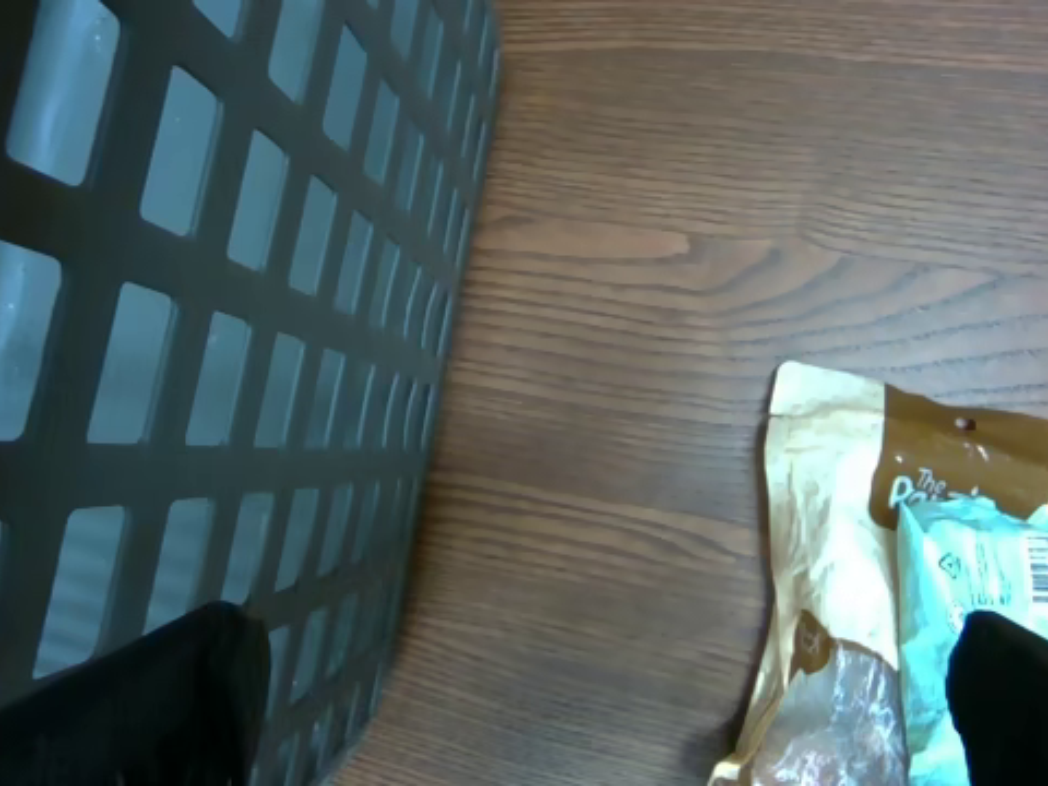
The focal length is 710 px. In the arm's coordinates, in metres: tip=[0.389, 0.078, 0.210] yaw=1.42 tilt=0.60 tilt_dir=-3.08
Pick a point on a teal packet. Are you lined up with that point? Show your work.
Teal packet: pixel (987, 560)
Spot straight below the gripper: (661, 535)
Error right in the image ~ 0.116 m
Error up in the image ~ -0.004 m
Image right, in the arm's axes = (cos(yaw), sin(yaw)) = (cos(1.42), sin(1.42)) = (0.150, 0.989)
Image up, in the arm's axes = (-sin(yaw), cos(yaw)) = (-0.989, 0.150)
Move = error right * image right + error up * image up = 0.116 * (0.150, 0.989) + (-0.004) * (-0.989, 0.150) = (0.021, 0.114) m
New position = tip + move = (0.389, 0.078) + (0.021, 0.114) = (0.410, 0.192) m
Distance to move = sqrt(0.021**2 + 0.114**2) = 0.116 m
Lined up (within 0.02 m)? 0.116 >= 0.02, so no
